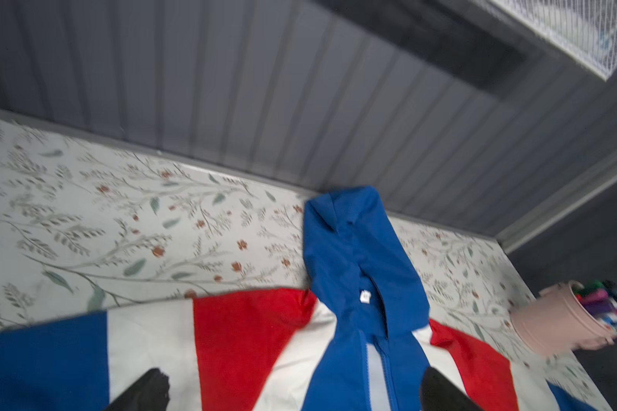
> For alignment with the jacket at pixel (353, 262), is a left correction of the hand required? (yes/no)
No
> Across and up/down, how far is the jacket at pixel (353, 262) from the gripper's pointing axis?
Right 103 mm, then down 147 mm
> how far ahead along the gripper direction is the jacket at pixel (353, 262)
Approximately 299 mm
